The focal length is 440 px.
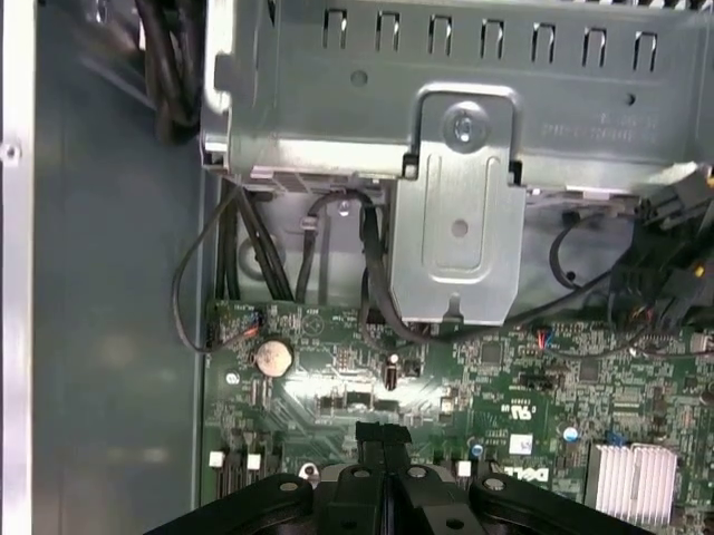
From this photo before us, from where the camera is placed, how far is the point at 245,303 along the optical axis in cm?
25.0

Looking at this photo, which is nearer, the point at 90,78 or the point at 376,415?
the point at 90,78

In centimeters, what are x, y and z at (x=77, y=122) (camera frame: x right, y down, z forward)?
(-8.2, -4.5, 12.9)

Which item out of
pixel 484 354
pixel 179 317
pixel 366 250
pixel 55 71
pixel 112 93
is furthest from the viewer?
pixel 484 354

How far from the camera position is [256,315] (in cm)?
23.3

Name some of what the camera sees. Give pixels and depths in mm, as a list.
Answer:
- green motherboard [480, 373]: 255 mm
- folded metal bracket [463, 223]: 165 mm

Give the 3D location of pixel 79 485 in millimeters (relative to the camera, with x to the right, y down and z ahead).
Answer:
(-89, 68, 139)

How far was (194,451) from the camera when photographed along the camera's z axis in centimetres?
24.9

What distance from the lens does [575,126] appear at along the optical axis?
163 millimetres

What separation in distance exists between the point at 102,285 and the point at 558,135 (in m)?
0.171

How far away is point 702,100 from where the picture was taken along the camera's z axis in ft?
0.534

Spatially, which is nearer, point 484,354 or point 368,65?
point 368,65

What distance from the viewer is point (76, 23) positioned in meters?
0.123

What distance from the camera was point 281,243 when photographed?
0.264 meters

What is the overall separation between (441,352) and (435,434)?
4.9 cm

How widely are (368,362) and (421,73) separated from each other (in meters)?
0.156

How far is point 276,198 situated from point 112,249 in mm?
122

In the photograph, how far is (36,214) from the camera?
4.49 inches
